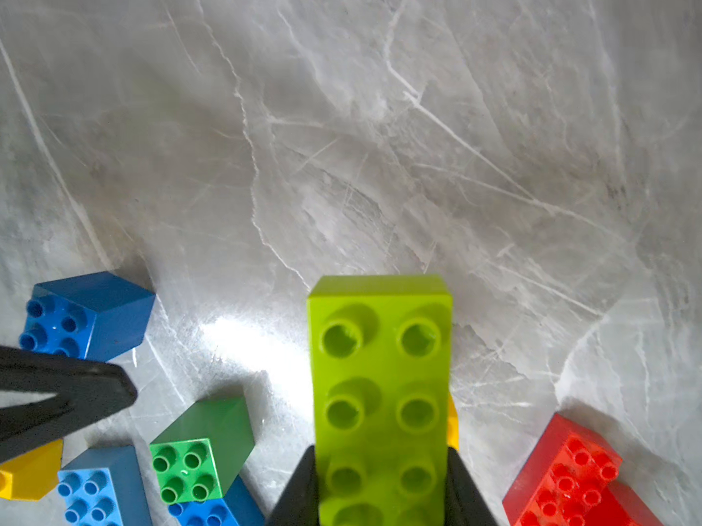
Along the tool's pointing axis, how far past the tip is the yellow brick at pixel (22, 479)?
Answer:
roughly 0.056 meters
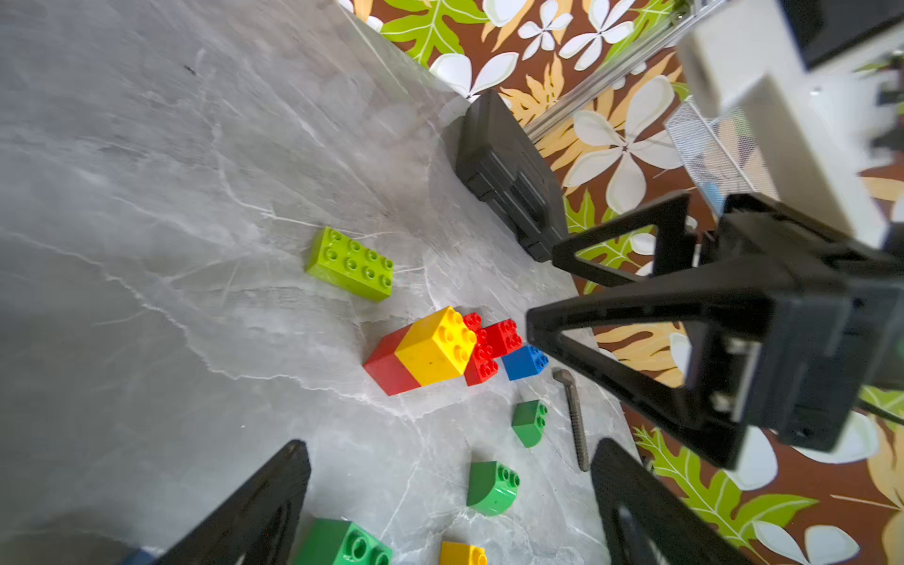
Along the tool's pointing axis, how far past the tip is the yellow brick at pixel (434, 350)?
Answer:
roughly 0.095 meters
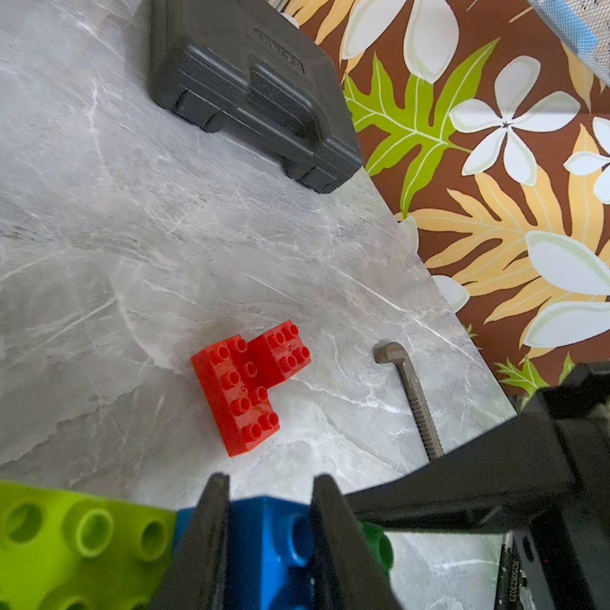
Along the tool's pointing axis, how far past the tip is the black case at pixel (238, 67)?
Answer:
roughly 0.306 meters
